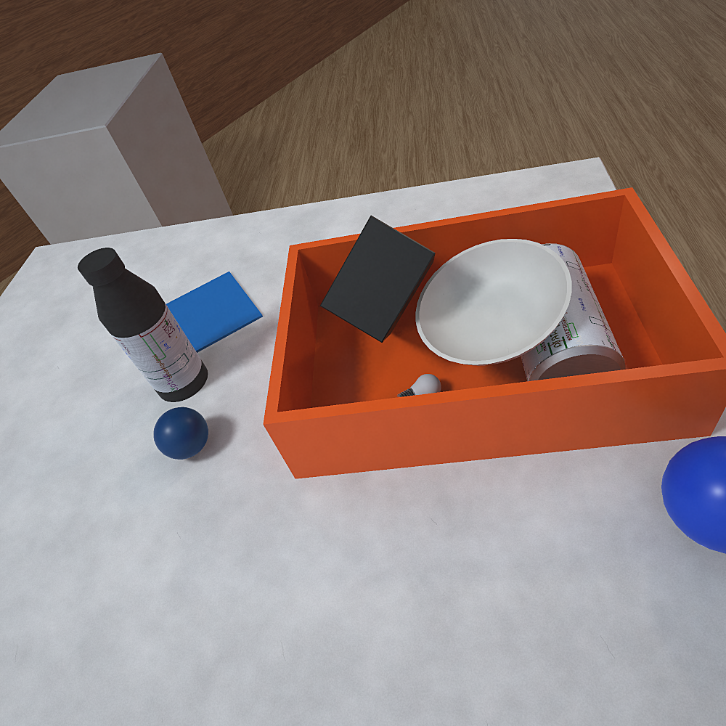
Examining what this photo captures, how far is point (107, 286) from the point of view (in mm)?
403

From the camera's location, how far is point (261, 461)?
1.408 ft

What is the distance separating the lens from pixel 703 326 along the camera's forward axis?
340mm

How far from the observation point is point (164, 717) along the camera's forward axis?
0.320 m

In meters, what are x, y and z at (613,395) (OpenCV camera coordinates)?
(0.158, 0.020, 0.334)

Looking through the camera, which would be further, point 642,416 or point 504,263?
point 504,263

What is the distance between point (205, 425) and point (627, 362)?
34.2 centimetres

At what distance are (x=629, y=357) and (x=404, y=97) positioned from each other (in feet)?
9.315

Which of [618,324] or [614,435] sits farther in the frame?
[618,324]

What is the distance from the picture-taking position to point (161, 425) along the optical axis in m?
0.420

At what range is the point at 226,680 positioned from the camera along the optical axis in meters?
0.327

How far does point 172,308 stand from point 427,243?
11.44 inches

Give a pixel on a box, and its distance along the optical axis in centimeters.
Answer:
(378, 279), 38.3 centimeters

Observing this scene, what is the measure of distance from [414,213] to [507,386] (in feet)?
1.106

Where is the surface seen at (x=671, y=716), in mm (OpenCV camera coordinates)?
(159, 183, 274)

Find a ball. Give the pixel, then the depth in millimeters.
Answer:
(181, 433), 417 millimeters

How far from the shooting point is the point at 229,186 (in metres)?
2.604

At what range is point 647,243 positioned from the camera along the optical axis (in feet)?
1.345

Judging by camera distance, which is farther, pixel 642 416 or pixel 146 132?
pixel 146 132
